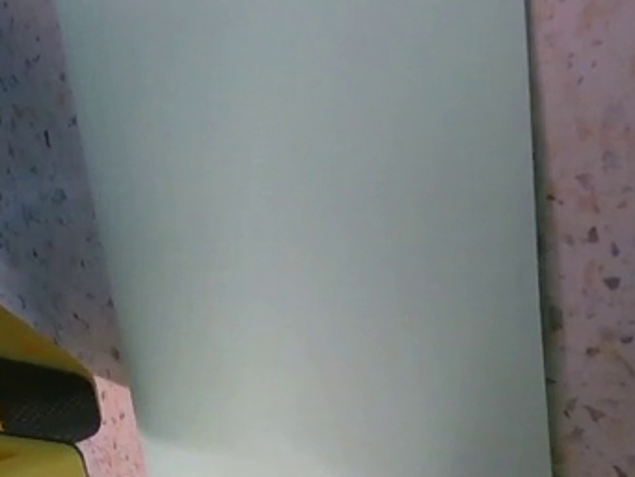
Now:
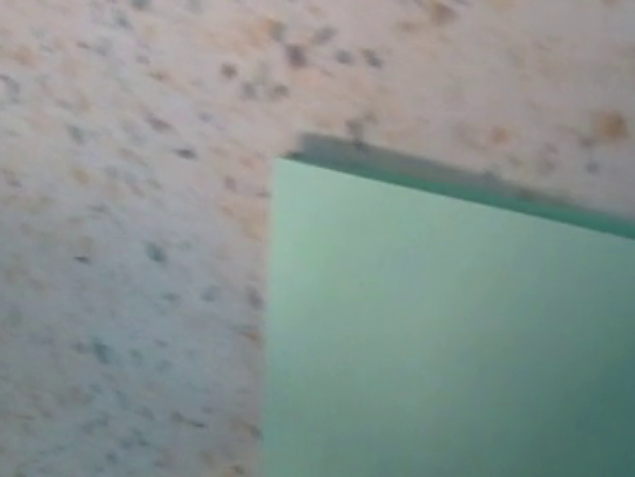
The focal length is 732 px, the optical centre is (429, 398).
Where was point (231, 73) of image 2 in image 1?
out of view
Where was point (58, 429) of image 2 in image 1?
out of view
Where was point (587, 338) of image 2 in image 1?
out of view
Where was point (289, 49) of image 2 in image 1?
out of view
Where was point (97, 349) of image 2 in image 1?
out of view
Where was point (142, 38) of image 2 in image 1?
out of view
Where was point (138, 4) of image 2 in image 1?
out of view
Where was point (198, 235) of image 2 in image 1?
out of view
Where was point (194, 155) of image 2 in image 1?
out of view
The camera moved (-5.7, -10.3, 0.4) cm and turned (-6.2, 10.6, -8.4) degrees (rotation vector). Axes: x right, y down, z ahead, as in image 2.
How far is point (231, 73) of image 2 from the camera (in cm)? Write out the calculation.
Same point in image 1: out of view, so can't triangulate
Estimated depth ≈ 9.4 cm
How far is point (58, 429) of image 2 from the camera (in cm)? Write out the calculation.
Same point in image 1: out of view, so can't triangulate
Estimated depth ≈ 14.5 cm
